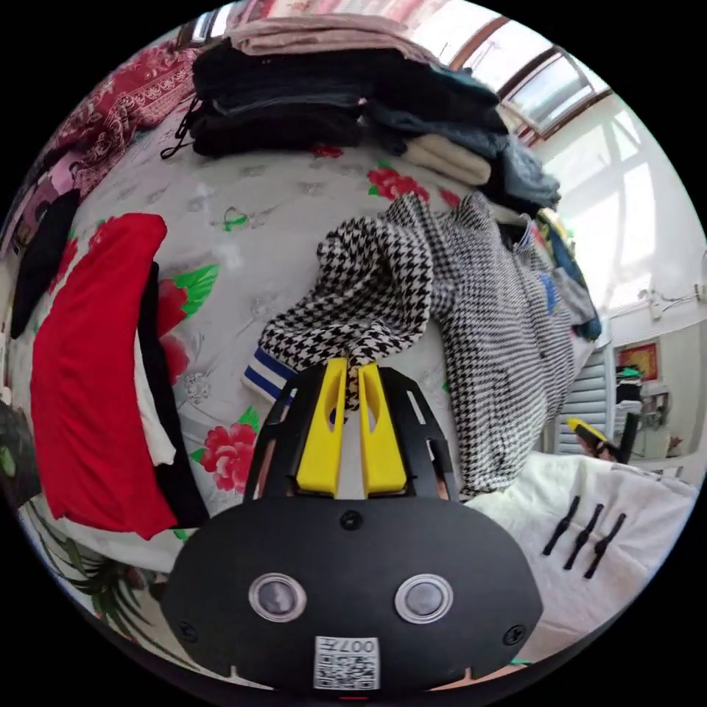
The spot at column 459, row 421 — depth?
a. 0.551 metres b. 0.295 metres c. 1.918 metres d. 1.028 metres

b

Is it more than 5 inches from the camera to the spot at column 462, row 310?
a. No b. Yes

b

